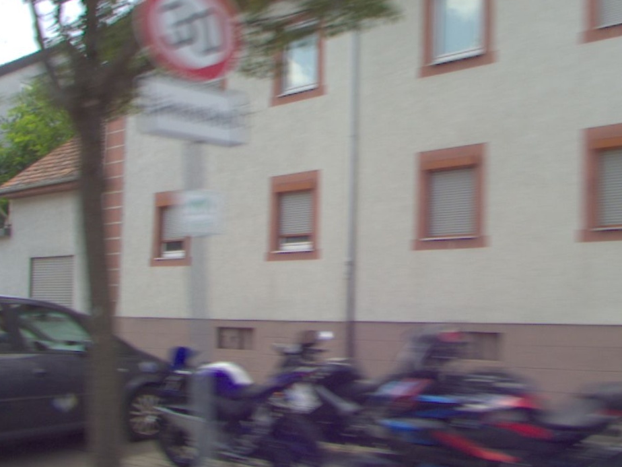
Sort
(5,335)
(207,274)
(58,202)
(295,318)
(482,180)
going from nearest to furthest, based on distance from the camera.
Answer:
1. (5,335)
2. (482,180)
3. (295,318)
4. (207,274)
5. (58,202)

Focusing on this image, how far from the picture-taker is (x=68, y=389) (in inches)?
275

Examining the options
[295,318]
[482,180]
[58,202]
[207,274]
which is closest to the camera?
[482,180]

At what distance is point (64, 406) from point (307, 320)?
197 inches

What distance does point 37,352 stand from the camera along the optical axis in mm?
6845

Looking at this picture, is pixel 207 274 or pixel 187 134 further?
pixel 207 274

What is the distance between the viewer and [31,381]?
21.9 feet

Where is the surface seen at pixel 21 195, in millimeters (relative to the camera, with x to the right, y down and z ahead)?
(-6825, -804, 17048)

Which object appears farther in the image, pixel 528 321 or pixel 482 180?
pixel 482 180

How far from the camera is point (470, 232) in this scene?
31.4 ft

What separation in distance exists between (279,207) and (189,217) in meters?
2.36

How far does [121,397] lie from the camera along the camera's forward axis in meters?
4.97

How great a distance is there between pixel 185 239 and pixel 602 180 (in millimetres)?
8186

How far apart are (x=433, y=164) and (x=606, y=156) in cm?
255

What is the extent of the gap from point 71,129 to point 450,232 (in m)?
6.11

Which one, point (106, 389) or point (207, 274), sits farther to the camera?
point (207, 274)

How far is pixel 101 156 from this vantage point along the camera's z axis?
5.15 metres

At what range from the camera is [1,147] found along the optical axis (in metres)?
21.1

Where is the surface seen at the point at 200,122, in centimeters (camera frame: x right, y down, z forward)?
(-61, -59, 397)

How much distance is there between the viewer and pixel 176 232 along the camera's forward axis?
1385 centimetres

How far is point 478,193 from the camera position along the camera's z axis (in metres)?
9.49

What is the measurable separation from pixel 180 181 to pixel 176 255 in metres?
1.41

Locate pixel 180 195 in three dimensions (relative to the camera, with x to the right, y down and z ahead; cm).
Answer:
(-253, -70, 1380)
